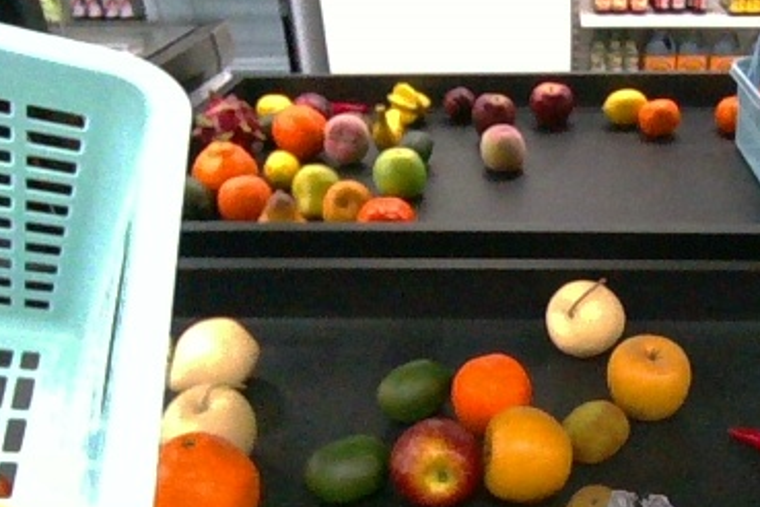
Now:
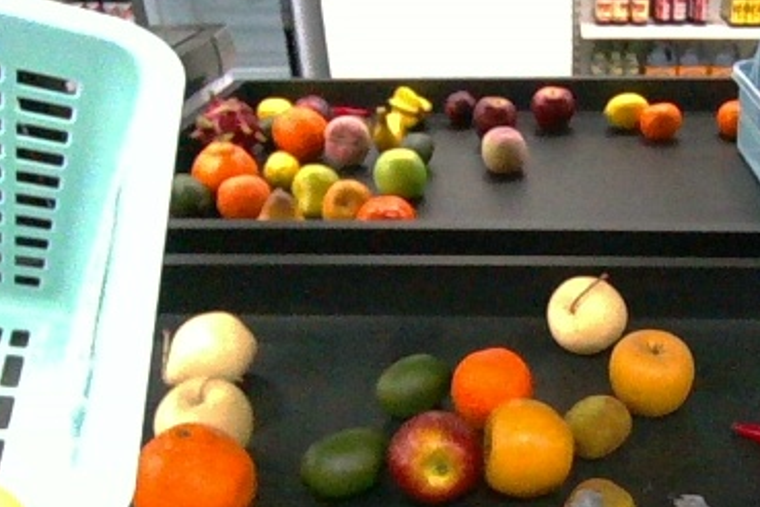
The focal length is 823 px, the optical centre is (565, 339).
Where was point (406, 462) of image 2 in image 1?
[408, 470]
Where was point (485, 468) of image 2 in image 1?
[485, 475]
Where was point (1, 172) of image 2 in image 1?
[11, 201]
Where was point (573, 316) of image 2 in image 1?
[572, 320]
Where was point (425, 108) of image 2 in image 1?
[424, 104]
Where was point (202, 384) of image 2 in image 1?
[206, 391]
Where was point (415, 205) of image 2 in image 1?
[414, 205]
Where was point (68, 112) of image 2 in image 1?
[77, 144]
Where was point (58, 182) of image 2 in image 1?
[67, 210]
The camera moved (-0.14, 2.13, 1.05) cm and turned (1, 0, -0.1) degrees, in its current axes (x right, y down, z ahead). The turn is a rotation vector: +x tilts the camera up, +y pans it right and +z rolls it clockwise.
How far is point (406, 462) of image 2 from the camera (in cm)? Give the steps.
Match in image 1: (408, 470)
Lens distortion: small
With the camera's turn undone = (408, 470) rotated by (-1, 0, 0.1) degrees = (407, 484)
Parallax in y = 484 − 462 = 22 px
Pixels from centre = 484 − 339 = 145 px
Depth = (focal length × move down − pixels from centre × move ahead) / parallax = (823 × 2.13 − 145 × 1.05) / 22 = (1752.99 − 152.25) / 22 = 1600.74 / 22 = 72.8 cm
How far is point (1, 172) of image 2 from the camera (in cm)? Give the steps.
Match in image 1: (11, 201)
Lens distortion: too large to triangulate
Depth by eye ≈ 45.0 cm
